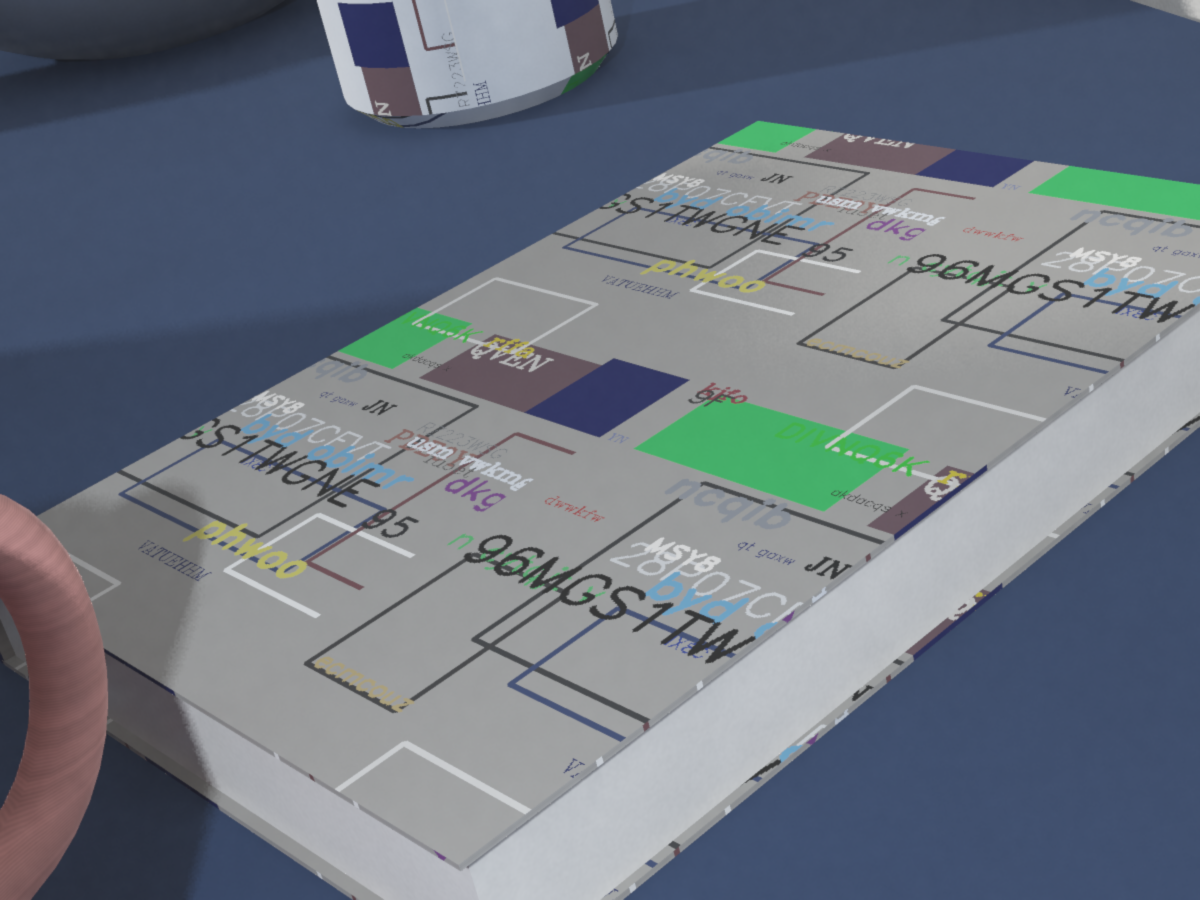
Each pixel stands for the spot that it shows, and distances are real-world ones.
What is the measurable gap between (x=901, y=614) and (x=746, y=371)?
0.197ft

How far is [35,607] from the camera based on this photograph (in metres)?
0.24

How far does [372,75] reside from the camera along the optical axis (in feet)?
1.73

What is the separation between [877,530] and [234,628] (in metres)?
0.09

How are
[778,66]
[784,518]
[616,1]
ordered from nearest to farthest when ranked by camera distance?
[784,518] < [778,66] < [616,1]

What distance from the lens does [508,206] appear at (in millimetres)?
468

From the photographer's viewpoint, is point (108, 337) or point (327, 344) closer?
point (327, 344)

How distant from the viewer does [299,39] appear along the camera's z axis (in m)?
0.65

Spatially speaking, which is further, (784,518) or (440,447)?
(440,447)

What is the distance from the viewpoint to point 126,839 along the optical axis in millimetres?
277

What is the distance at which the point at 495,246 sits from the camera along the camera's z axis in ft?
1.47

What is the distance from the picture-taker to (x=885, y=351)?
1.027 feet

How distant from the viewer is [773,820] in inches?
9.90

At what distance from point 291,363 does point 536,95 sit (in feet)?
0.48

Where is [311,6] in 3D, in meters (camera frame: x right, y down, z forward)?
(-0.102, -0.157, 0.683)

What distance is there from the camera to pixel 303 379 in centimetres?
35.1

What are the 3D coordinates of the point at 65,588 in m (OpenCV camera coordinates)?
(-0.067, 0.017, 0.243)

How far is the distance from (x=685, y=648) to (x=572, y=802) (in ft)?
0.09

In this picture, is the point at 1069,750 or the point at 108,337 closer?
the point at 1069,750

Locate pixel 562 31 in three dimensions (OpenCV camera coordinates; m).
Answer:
(-0.010, -0.113, 0.523)

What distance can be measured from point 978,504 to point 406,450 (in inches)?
3.74

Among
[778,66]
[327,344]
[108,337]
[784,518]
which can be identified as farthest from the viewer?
[778,66]

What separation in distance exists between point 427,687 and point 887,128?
24.9 centimetres
